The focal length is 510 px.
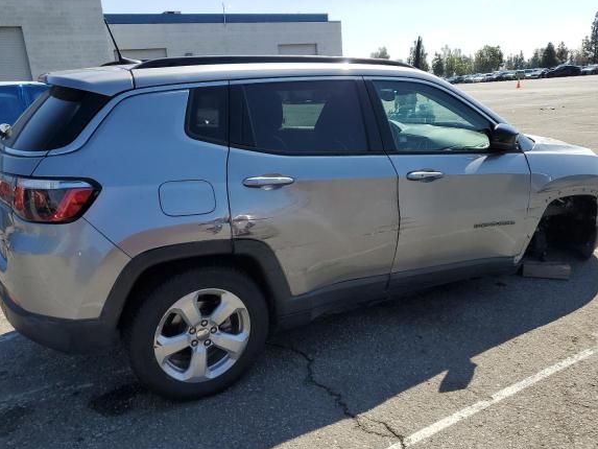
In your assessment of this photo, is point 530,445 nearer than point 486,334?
Yes

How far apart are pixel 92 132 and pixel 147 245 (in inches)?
24.9

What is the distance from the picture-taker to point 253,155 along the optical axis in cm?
284

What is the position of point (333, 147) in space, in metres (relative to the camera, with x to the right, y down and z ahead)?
(0.21, -0.47, 3.13)

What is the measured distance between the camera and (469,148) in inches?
143

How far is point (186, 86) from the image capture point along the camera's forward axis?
278 centimetres

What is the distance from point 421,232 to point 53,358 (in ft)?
8.54

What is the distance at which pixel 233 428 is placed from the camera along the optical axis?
2.68 meters

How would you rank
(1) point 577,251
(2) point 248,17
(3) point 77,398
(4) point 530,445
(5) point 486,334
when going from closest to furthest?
1. (4) point 530,445
2. (3) point 77,398
3. (5) point 486,334
4. (1) point 577,251
5. (2) point 248,17

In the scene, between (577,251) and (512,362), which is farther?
(577,251)

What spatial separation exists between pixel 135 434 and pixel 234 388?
24.1 inches

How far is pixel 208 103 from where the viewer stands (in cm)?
281

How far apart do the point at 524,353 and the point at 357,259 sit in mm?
1253

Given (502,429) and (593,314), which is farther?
(593,314)

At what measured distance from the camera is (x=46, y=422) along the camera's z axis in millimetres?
2762

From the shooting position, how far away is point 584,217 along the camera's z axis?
15.1 ft

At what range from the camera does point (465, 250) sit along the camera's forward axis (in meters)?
3.67

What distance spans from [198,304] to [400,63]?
87.8 inches

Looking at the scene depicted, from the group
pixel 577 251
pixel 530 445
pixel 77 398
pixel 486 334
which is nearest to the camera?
pixel 530 445

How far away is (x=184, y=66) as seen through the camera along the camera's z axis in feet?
9.60

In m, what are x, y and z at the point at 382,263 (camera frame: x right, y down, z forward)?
(0.55, 0.26, 3.33)

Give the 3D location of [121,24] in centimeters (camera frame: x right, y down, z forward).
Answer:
(-1249, -1407, 3586)

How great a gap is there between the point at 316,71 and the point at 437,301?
2.09 meters
